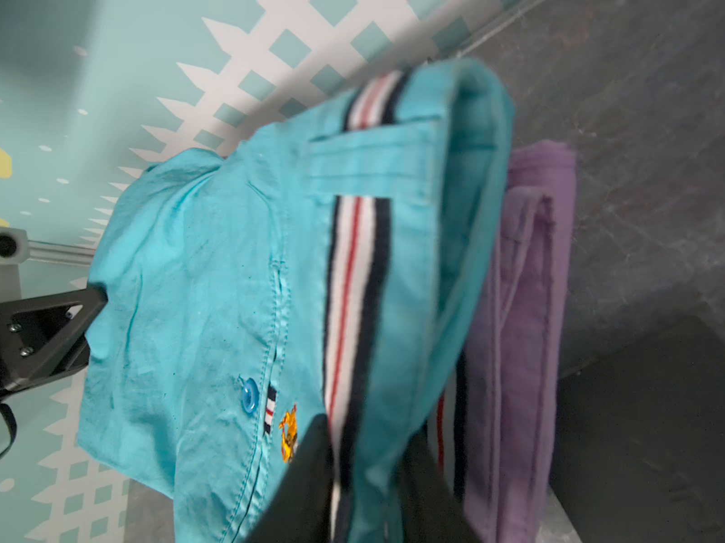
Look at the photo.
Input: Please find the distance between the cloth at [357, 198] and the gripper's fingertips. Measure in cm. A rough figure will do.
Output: Looks like 7 cm.
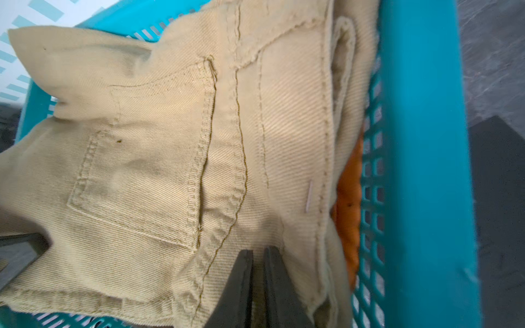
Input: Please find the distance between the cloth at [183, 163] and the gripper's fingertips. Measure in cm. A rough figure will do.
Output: Looks like 9 cm.
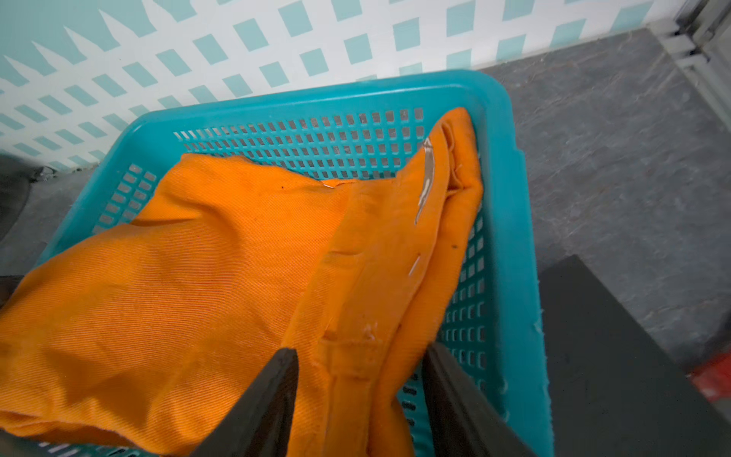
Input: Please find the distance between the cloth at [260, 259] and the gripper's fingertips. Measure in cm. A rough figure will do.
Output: Looks like 16 cm.
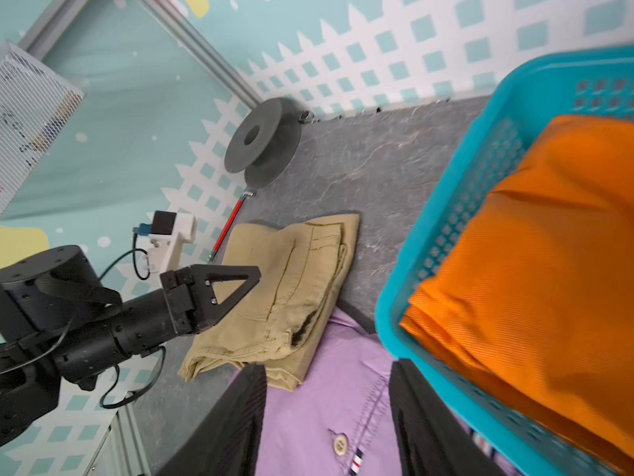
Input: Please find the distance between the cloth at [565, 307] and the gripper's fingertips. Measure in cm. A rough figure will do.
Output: Looks like 16 cm.
